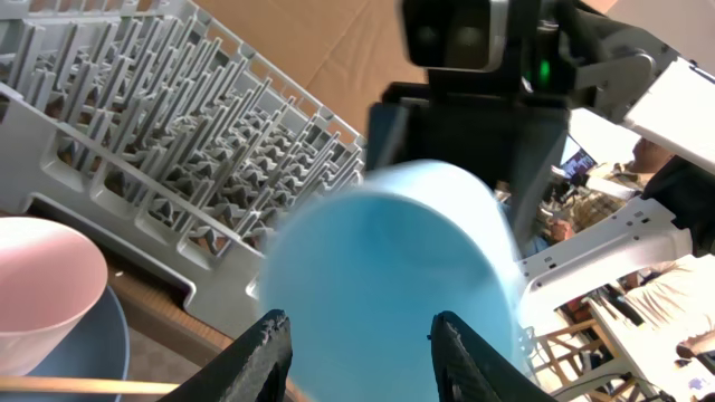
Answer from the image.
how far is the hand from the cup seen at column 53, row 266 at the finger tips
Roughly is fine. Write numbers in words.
Twenty-three centimetres
